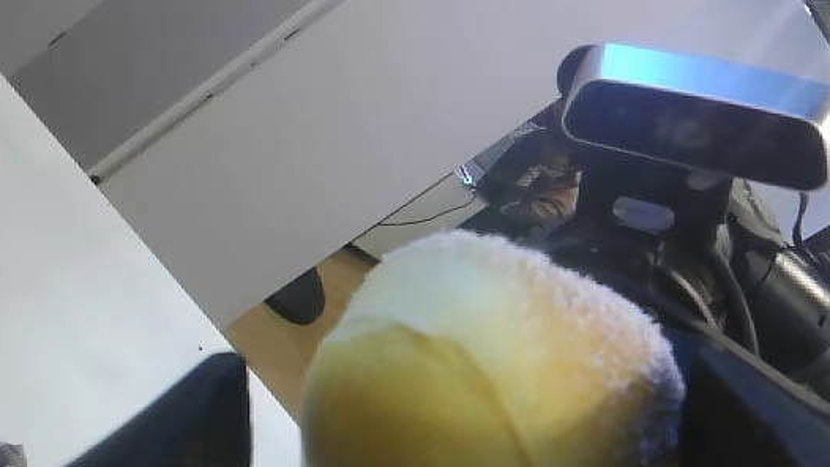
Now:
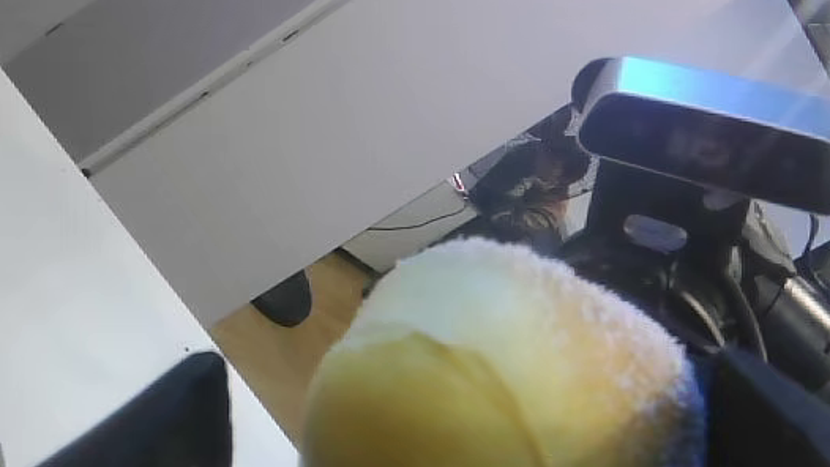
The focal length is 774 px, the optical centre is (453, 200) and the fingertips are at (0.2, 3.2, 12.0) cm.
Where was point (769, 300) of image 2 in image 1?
[760, 275]
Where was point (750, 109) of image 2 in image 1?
[728, 91]
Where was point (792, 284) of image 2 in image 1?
[783, 259]
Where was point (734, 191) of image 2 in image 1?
[716, 171]
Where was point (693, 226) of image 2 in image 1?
[679, 206]
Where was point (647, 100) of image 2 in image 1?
[630, 86]
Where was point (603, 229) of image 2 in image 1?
[590, 213]
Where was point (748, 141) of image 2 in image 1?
[728, 122]
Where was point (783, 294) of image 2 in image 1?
[774, 268]
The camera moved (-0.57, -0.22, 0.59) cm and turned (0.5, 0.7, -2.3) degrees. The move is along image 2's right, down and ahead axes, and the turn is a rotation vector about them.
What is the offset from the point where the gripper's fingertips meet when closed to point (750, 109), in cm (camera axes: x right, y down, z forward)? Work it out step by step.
Same point in image 1: (728, 91)
Lens distortion: small
Without the rotation = (728, 91) rotated by (-0.5, -0.7, 2.3) degrees = (721, 109)
Parallax in x = 721 − 750 = -29 px
Pixels from centre = 721 − 453 = 268 px
Depth = (focal length × move right − pixels from centre × move ahead) ÷ parallax = (774 × (-0.57) − 268 × 0.59) ÷ (-29) = (-441.18 − 158.12) ÷ (-29) = -599.3 ÷ (-29) = 20.7 cm
Right of the camera = (x − centre x) × depth ÷ focal length = (750 − 453) × 20.7 ÷ 774 = 7.9 cm
Down from the camera = (y − centre y) × depth ÷ focal length = (109 − 200) × 20.7 ÷ 774 = -2.4 cm
From the fingertips = (right, down, depth) − fingertips = (7.9, -2.4, 20.7) − (0.2, 3.2, 12.0) = (7.7, -5.6, 8.7) cm
Would the fingertips close on that exact spot? no
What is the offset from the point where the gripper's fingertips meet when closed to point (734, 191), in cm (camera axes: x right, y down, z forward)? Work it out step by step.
Same point in image 1: (716, 171)
Lens distortion: small
Without the rotation = (716, 171) rotated by (-0.5, -0.7, 2.3) degrees = (706, 188)
Parallax in x = 706 − 734 = -28 px
Pixels from centre = 706 − 453 = 253 px
Depth = (focal length × move right − pixels from centre × move ahead) ÷ parallax = (774 × (-0.57) − 253 × 0.59) ÷ (-28) = (-441.18 − 149.27) ÷ (-28) = -590.45 ÷ (-28) = 21.1 cm
Right of the camera = (x − centre x) × depth ÷ focal length = (734 − 453) × 21.1 ÷ 774 = 7.7 cm
Down from the camera = (y − centre y) × depth ÷ focal length = (191 − 200) × 21.1 ÷ 774 = -0.2 cm
From the fingertips = (right, down, depth) − fingertips = (7.7, -0.2, 21.1) − (0.2, 3.2, 12.0) = (7.5, -3.4, 9.1) cm
Would the fingertips close on that exact spot? no
